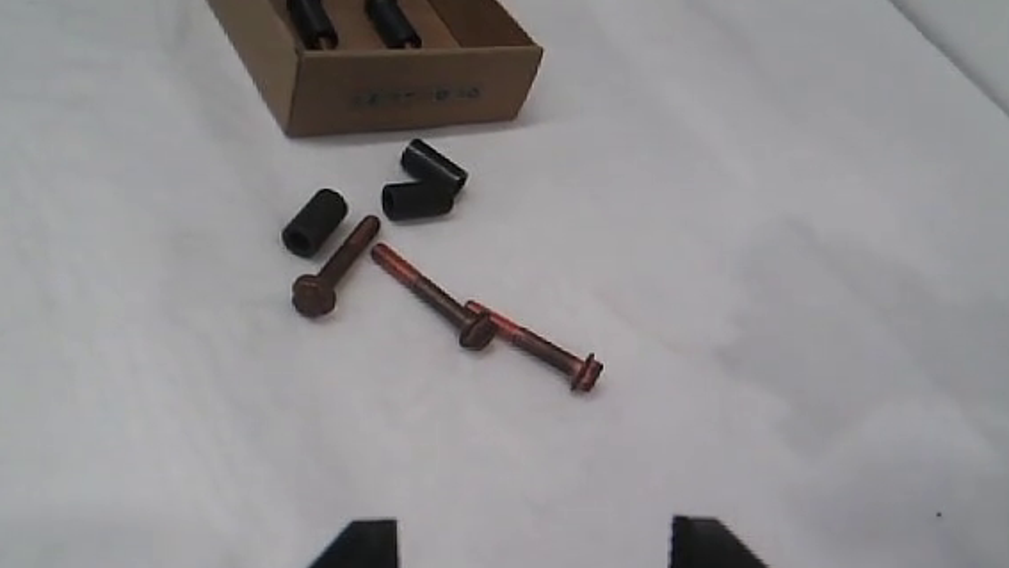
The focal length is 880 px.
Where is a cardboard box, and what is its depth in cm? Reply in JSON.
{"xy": [474, 72], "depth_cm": 47.7}
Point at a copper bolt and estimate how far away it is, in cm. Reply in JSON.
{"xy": [584, 371], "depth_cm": 41.6}
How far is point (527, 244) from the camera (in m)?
0.48
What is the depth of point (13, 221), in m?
0.37
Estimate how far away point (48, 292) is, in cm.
35.2
